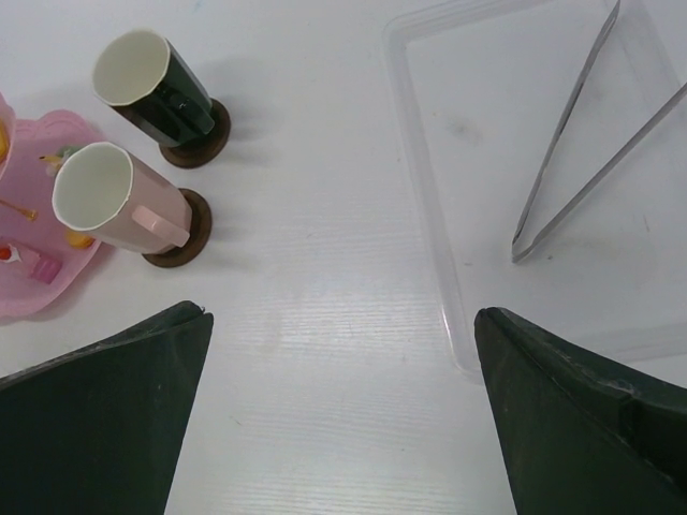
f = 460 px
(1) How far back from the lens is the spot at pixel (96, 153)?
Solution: roughly 407 millimeters
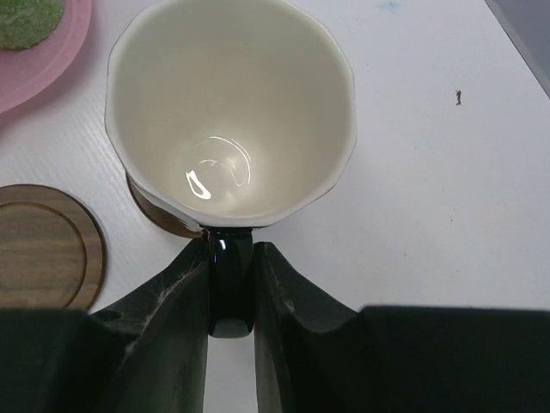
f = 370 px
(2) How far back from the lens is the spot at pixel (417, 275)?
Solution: roughly 264 millimeters
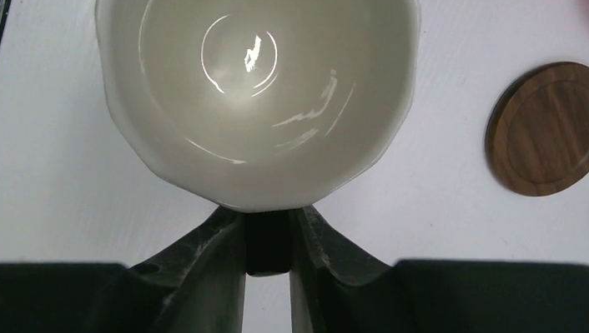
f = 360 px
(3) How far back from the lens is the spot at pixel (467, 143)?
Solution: roughly 239 millimeters
